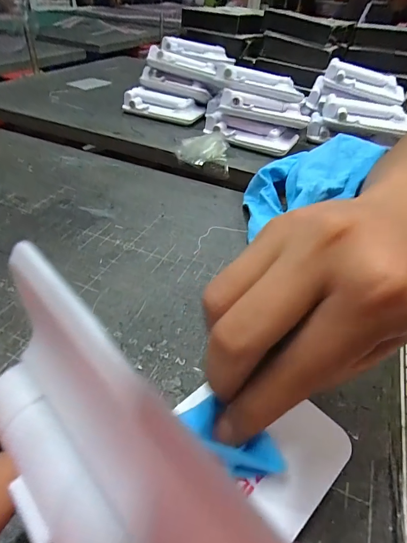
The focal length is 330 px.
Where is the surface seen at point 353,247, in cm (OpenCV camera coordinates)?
(4.9, -0.8, 10.9)

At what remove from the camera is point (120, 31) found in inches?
40.64

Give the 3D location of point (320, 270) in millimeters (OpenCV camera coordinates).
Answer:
(39, 0, 110)

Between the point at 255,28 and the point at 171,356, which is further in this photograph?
the point at 255,28

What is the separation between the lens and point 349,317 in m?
0.10

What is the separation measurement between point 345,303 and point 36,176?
0.31m

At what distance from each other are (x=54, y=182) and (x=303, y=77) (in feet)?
1.47

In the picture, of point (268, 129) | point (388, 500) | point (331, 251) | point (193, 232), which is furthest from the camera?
point (268, 129)

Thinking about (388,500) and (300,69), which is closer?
(388,500)

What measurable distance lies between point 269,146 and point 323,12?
1.99m

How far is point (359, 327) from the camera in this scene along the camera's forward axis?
10.4cm

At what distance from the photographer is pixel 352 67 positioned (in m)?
0.45

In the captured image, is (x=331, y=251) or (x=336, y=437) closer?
(x=331, y=251)

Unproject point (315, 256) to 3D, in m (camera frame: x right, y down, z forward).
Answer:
(0.037, -0.005, 0.112)

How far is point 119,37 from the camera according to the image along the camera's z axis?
3.343 ft

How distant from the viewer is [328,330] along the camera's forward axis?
10.8cm

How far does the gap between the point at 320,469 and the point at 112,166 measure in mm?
315

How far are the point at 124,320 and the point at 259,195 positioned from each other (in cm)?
16.3

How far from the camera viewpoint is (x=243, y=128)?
405mm

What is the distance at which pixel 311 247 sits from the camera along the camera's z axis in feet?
0.37

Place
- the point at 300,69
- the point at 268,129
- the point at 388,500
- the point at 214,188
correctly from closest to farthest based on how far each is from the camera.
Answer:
the point at 388,500, the point at 214,188, the point at 268,129, the point at 300,69

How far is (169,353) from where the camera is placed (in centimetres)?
18.0

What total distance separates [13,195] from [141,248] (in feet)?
0.44
